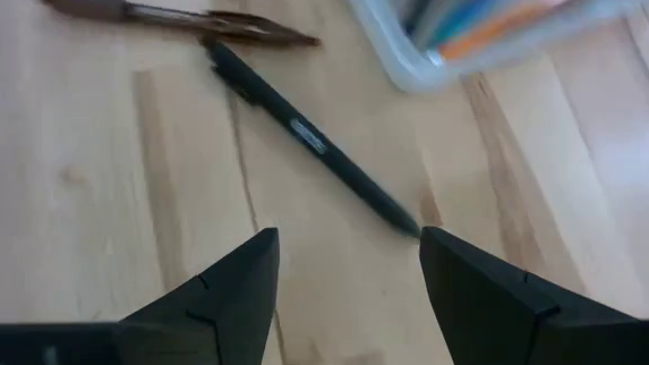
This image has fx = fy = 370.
The point at (148, 61) sits 18.4 cm from the camera.
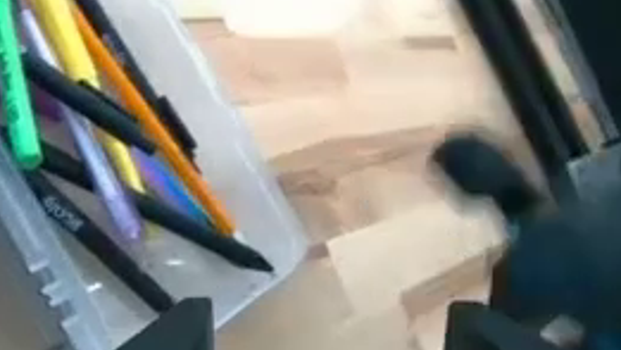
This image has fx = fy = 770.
The point at (84, 79) sits 31.9 cm from the camera.
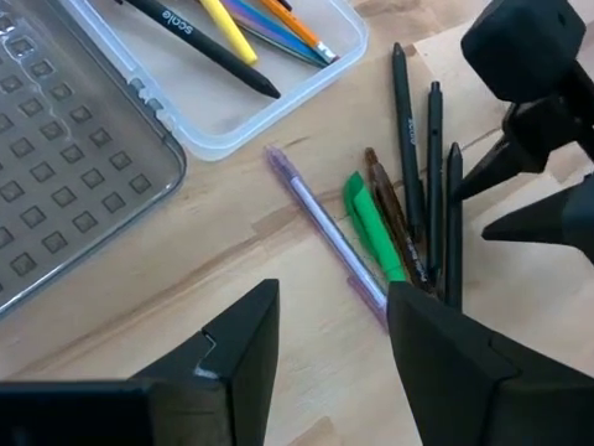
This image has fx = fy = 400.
The point at (359, 104) sits 27.1 cm from the camera.
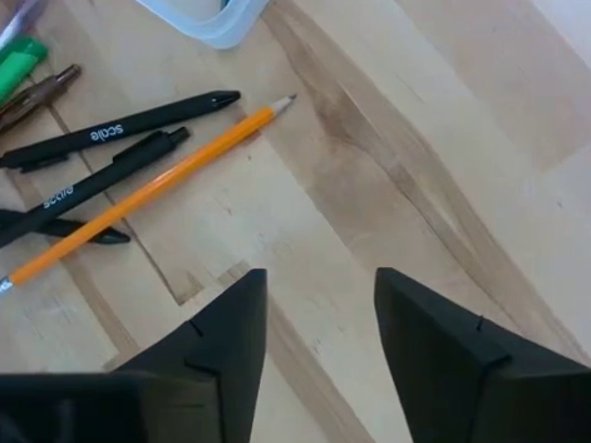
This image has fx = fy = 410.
The point at (54, 103) sits 22.6 cm from the camera.
